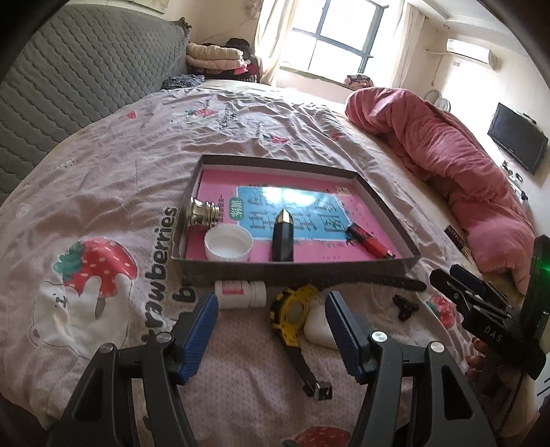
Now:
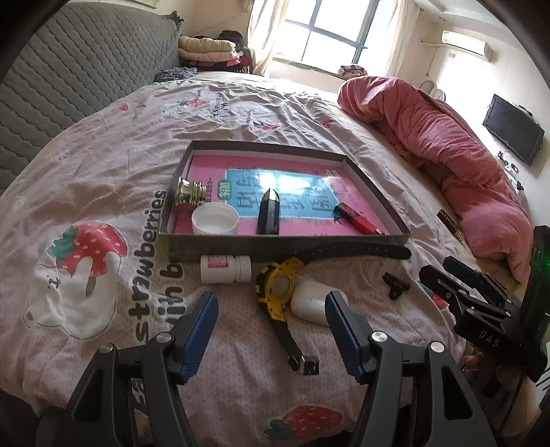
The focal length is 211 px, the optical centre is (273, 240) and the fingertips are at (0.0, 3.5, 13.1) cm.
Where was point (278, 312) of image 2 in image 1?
[292, 337]
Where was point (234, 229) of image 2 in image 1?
[248, 254]
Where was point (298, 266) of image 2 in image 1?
[312, 292]
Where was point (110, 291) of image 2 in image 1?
[121, 315]
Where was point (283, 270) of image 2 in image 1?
[297, 296]
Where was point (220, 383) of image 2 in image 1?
[235, 407]
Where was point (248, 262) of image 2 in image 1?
[263, 289]
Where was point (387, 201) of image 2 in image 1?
[397, 220]
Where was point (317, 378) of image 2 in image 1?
[329, 401]
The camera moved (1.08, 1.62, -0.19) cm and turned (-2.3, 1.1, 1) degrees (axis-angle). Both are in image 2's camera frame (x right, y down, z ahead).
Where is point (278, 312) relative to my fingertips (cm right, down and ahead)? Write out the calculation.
Match in image 1: (292, 337)
Lens distortion: too large to triangulate
Estimated depth ≈ 18.6 cm
Right of the camera ≈ 0.5 cm
Down from the camera ≈ 6.5 cm
From the fingertips = (right, down, depth) − fingertips = (0.5, 6.5, 18.6) − (0.0, 3.5, 13.1) = (0.5, 3.0, 5.5) cm
Between the fingers? no
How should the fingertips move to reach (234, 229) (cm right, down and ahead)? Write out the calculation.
Match in image 1: (248, 254)
Lens distortion: small
With the camera's turn undone = (248, 254) rotated by (2.3, -1.1, -1) degrees = (244, 246)
Disparity in y = 246 − 229 = 17 px
Pixels from centre = 246 − 240 = 6 px
Depth = (focal length × move down − pixels from centre × move ahead) ÷ disparity = (211 × 1.62 − 6 × (-0.19)) ÷ 17 = (341.82 − (-1.14)) ÷ 17 = 342.96 ÷ 17 = 20.2 cm
Right of the camera = (x − centre x) × depth ÷ focal length = (234 − 273) × 20.2 ÷ 211 = -3.7 cm
Down from the camera = (y − centre y) × depth ÷ focal length = (229 − 240) × 20.2 ÷ 211 = -1.1 cm
From the fingertips = (right, down, depth) − fingertips = (-3.7, -1.1, 20.2) − (0.0, 3.5, 13.1) = (-3.7, -4.6, 7.1) cm
Between the fingers? no
